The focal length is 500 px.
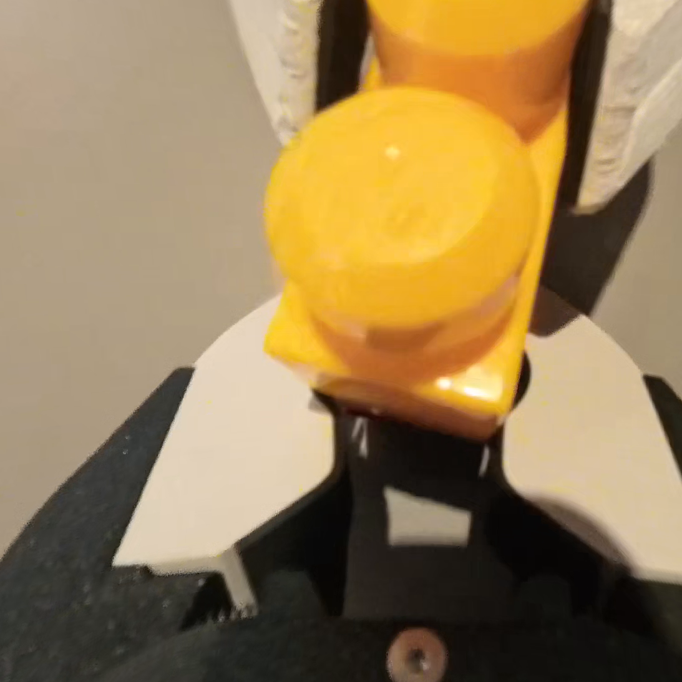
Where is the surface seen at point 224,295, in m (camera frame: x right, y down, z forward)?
(-0.034, -0.015, 0.163)

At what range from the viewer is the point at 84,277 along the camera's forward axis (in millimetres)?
172

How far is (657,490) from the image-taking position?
66 millimetres

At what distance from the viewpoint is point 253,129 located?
0.171 metres

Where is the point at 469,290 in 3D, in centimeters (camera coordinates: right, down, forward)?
(1.2, -0.5, 4.4)

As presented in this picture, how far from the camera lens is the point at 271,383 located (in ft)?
0.303

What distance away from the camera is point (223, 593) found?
0.223ft

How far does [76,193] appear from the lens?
178mm

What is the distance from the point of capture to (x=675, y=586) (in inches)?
2.22

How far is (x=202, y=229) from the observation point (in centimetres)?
16.8

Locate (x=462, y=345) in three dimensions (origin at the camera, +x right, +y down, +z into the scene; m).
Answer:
(0.014, 0.000, 0.054)

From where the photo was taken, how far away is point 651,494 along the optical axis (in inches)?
2.59
